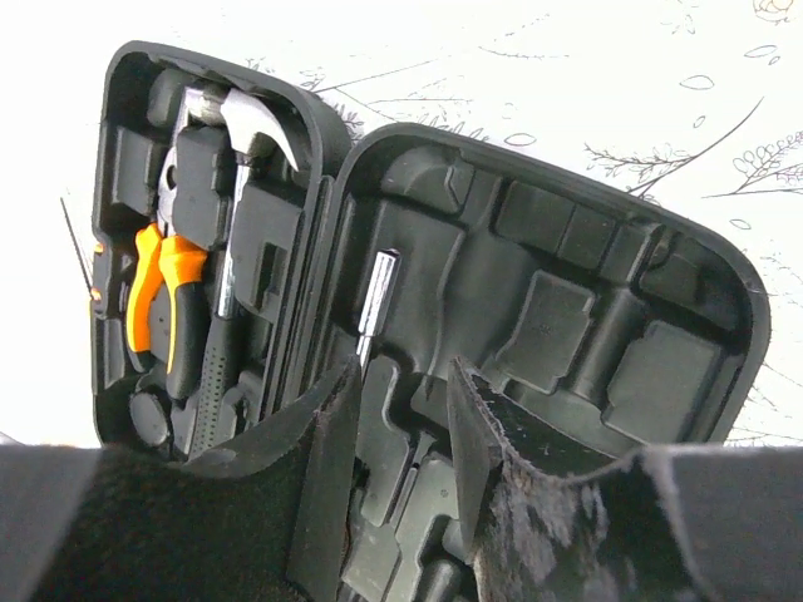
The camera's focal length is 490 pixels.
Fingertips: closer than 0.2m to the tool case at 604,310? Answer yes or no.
yes
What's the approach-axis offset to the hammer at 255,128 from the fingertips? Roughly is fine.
The hammer at 255,128 is 0.10m ahead.
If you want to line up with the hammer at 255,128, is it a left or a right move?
Left!
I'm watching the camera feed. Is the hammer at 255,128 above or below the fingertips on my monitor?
The hammer at 255,128 appears above the fingertips in the image.
